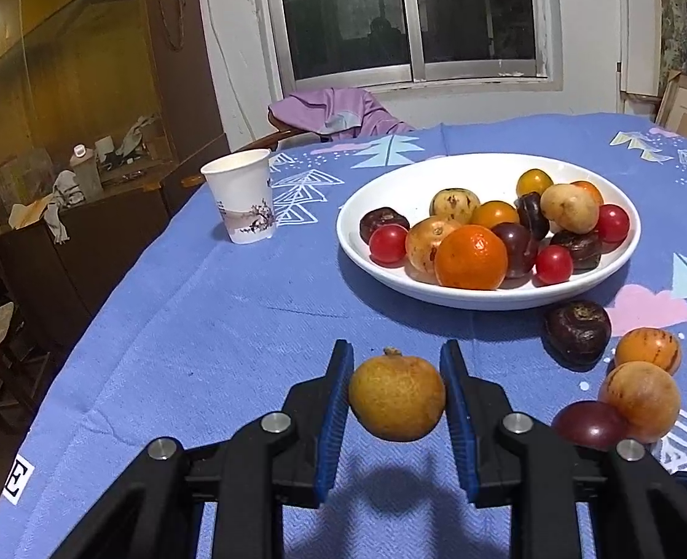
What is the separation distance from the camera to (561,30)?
3.475ft

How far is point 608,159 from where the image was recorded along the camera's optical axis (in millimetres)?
417

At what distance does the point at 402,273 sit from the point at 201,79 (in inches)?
51.77

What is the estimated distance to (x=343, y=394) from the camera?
10.3 centimetres

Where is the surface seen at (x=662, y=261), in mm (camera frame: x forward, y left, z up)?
(234, -265, 12)

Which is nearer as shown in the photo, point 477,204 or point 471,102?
point 477,204

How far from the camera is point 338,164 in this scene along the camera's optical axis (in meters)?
0.536

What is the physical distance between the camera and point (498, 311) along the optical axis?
23.9 cm

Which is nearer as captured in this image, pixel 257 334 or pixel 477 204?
pixel 257 334

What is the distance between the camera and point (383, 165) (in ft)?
1.655

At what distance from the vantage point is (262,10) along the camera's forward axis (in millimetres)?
1181

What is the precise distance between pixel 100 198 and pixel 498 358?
3.957ft

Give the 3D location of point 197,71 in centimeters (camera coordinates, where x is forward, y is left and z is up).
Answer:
(116.8, 56.4, 74.7)

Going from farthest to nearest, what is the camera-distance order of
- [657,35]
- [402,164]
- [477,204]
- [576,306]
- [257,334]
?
1. [657,35]
2. [402,164]
3. [477,204]
4. [257,334]
5. [576,306]

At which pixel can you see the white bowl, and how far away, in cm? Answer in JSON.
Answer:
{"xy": [352, 246], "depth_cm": 28.3}

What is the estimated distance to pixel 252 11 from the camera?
114.4 centimetres

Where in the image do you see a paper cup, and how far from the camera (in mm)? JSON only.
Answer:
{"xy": [240, 195], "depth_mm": 355}

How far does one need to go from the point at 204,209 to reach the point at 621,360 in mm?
489

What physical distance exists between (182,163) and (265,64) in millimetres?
537

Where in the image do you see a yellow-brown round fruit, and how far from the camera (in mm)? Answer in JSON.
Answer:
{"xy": [397, 400], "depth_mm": 98}
